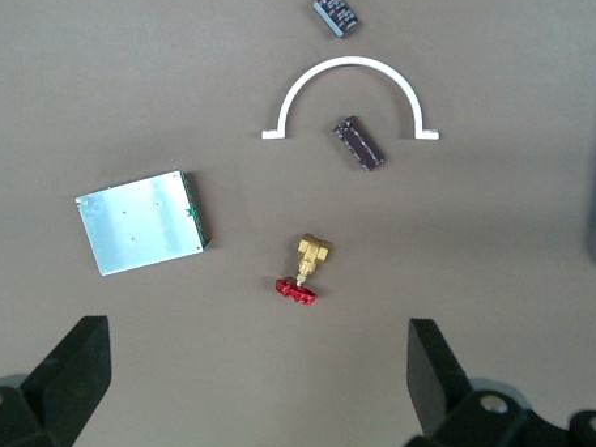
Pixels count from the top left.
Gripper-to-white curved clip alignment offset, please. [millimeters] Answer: You'd go 78mm right and 130mm up.
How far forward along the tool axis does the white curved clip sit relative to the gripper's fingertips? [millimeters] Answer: The white curved clip is 410mm ahead.
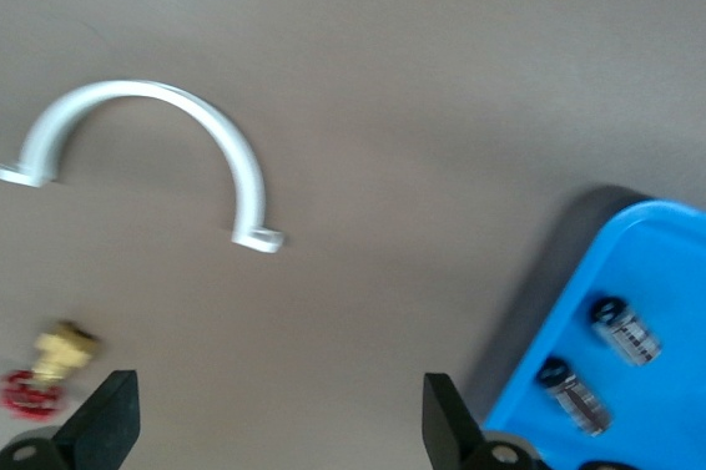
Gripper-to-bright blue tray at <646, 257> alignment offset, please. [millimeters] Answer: You'd go 260mm right and 14mm up.
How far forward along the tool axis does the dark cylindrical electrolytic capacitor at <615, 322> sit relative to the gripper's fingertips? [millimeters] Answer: The dark cylindrical electrolytic capacitor at <615, 322> is 178mm ahead.
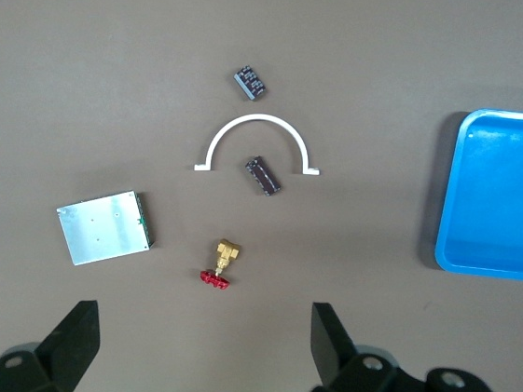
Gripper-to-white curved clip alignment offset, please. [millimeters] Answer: You'd go 55mm right and 134mm up.
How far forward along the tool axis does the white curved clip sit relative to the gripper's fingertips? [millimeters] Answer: The white curved clip is 414mm ahead.
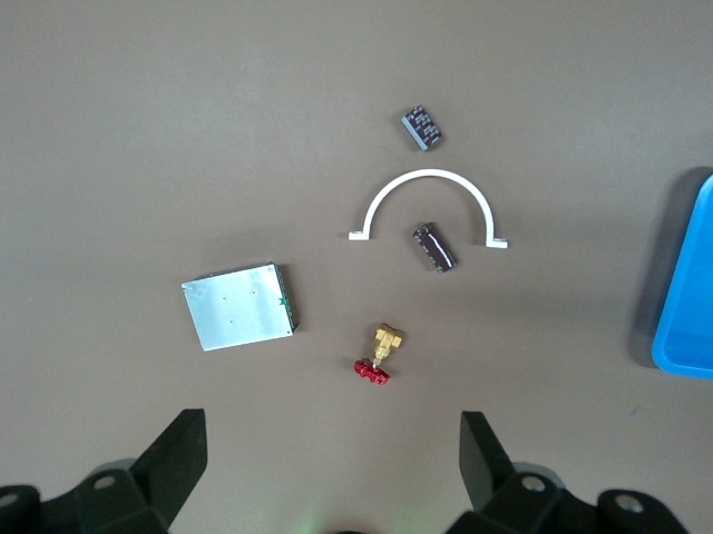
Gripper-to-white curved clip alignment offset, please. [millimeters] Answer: You'd go 3mm right and 73mm up.
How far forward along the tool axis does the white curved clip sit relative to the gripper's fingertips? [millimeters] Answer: The white curved clip is 389mm ahead.
